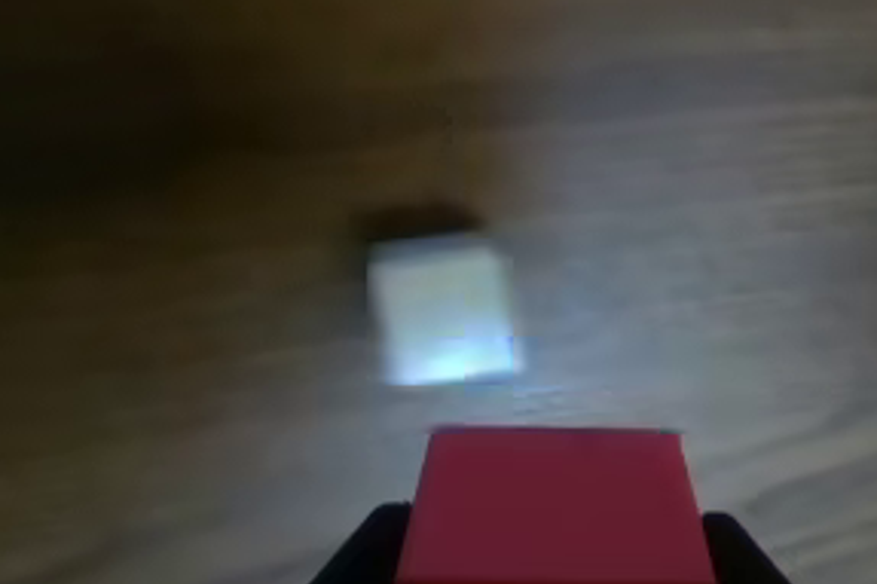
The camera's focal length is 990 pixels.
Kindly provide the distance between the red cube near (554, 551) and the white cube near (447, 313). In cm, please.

13.3 cm or so.

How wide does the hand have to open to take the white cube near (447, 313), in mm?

Roughly 28 mm.

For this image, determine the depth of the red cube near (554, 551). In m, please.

About 0.080 m from the camera.

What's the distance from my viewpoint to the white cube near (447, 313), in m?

Around 0.211 m.

